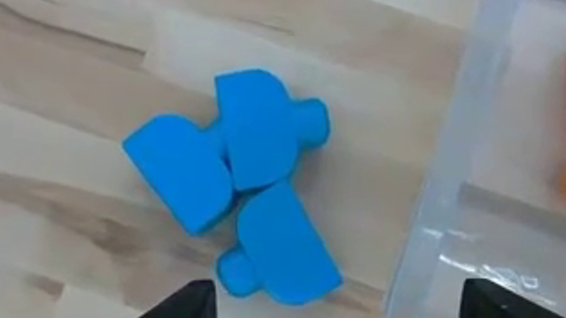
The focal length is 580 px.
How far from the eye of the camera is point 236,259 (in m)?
0.31

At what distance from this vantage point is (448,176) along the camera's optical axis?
0.20m

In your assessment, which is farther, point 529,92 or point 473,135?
point 529,92

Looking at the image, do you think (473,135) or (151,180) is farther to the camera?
(151,180)

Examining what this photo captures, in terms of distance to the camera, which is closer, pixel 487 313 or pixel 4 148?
pixel 487 313

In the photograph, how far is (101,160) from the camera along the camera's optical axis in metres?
0.35

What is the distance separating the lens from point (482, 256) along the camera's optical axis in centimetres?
33.7

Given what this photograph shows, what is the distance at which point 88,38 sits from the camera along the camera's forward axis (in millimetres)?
363

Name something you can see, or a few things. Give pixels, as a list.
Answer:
- bin [480,124]

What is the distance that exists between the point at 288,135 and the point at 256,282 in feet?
0.27

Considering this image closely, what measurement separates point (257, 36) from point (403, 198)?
13.0 cm

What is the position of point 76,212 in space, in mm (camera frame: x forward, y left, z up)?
(346, 122, -32)

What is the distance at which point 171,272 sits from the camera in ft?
1.11

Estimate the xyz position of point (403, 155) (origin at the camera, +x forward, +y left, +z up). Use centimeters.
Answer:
(34.7, -7.1, 0.2)

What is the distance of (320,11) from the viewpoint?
36.2cm

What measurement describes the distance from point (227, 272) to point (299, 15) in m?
0.16

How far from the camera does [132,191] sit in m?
0.35

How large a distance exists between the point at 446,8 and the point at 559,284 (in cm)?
17.8
